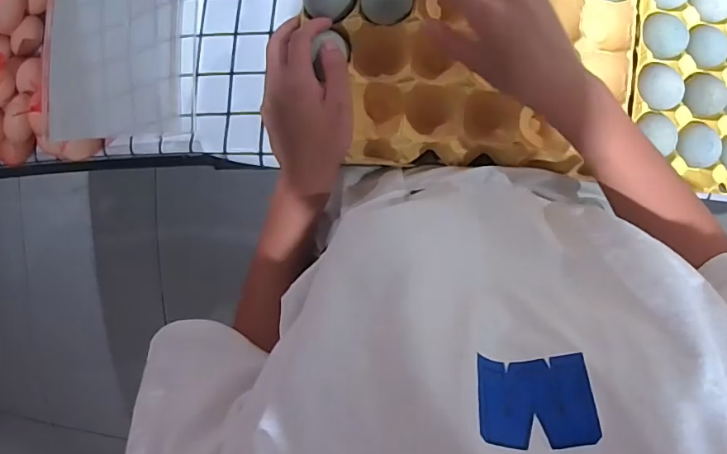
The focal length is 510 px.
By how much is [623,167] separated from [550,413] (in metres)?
0.202

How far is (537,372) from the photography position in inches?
8.22

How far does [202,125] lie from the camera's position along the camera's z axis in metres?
0.505

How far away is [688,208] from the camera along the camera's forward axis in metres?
0.311

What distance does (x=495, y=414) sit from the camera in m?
0.193

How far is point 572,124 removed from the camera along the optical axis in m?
0.316

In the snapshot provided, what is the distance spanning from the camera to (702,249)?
305 mm

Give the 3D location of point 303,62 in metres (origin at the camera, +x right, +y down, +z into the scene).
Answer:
(-0.051, -0.125, 0.374)

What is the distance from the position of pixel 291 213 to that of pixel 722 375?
0.319 m

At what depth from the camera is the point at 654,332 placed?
207 mm

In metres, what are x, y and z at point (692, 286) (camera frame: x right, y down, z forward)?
(0.177, 0.031, 0.231)

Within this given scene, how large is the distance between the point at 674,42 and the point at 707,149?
104 millimetres

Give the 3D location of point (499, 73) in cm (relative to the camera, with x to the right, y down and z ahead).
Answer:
(8.6, -10.4, 31.8)

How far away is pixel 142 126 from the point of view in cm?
50.3

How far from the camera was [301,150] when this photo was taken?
0.385m

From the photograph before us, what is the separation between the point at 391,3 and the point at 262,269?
9.42 inches
